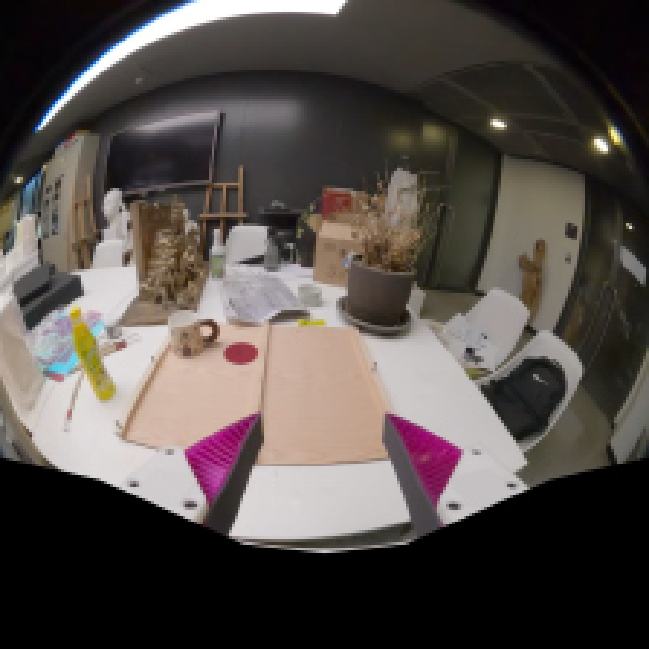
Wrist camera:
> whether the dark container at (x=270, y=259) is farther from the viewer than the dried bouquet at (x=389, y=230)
Yes
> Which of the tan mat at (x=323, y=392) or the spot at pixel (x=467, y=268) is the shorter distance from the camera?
The tan mat at (x=323, y=392)
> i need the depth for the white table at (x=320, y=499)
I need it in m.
Roughly 0.333 m
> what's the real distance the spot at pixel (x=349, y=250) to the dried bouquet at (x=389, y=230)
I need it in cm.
Roughly 27.1 cm
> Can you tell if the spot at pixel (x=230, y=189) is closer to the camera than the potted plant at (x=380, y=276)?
No
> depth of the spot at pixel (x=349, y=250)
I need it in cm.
Roughly 105.5 cm
